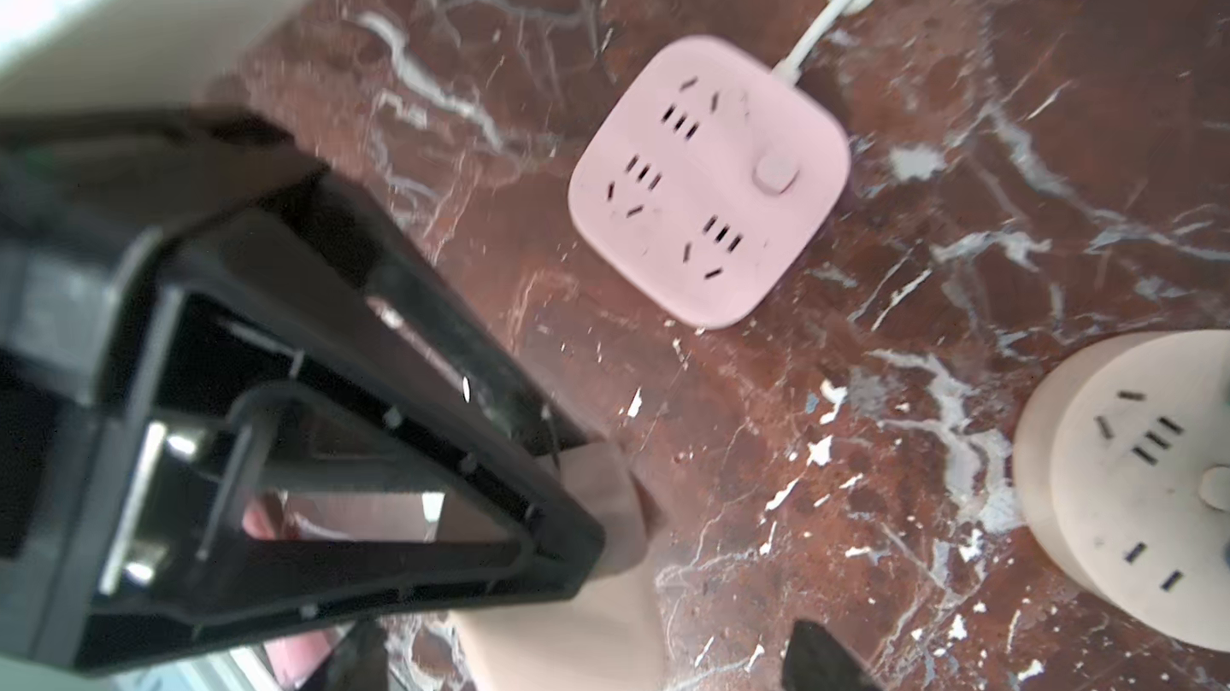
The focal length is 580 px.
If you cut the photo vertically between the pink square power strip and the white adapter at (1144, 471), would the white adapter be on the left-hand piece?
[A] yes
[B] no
B
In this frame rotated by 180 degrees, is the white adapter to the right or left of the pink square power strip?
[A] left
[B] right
A
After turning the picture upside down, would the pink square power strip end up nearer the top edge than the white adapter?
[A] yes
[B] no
B
